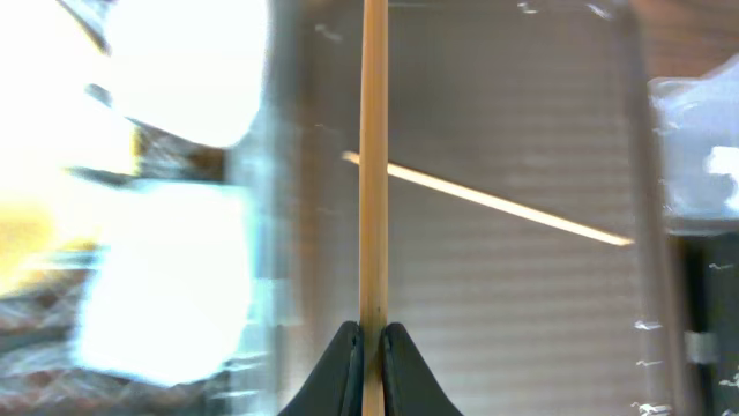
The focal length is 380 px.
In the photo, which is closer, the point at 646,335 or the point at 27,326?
the point at 27,326

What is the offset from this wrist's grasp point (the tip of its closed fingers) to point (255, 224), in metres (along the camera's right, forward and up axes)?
(-0.089, 0.193, 0.022)

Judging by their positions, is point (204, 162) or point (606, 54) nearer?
point (204, 162)

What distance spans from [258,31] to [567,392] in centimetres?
38.5

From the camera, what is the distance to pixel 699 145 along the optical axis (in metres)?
0.329

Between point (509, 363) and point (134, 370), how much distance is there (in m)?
0.284

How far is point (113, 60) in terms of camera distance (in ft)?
0.953

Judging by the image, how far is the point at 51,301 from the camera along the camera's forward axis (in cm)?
26.9

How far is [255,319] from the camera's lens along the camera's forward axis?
0.281 meters

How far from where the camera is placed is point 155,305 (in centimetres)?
27.4

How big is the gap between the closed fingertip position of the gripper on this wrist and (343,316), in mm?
205

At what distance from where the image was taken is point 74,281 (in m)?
0.271

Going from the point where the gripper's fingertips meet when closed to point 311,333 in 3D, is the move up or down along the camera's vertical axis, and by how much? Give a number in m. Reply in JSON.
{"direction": "down", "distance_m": 0.062}

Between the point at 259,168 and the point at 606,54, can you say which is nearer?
the point at 259,168

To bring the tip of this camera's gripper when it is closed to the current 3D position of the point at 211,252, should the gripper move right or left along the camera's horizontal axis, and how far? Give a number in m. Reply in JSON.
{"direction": "left", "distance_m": 0.120}

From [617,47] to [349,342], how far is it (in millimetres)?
385

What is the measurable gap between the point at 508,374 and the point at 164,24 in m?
0.392

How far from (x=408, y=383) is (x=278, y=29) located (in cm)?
31.6

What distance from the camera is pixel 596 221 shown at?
0.316 metres

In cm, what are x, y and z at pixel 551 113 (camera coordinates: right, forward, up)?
(15.6, 32.5, 8.3)

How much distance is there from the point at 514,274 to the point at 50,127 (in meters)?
0.380

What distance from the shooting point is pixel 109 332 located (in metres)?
0.269

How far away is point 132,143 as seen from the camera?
28.5cm

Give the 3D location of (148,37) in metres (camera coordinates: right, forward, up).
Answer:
(-0.178, 0.295, 0.136)

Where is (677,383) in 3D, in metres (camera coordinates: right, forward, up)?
(0.247, 0.301, -0.141)
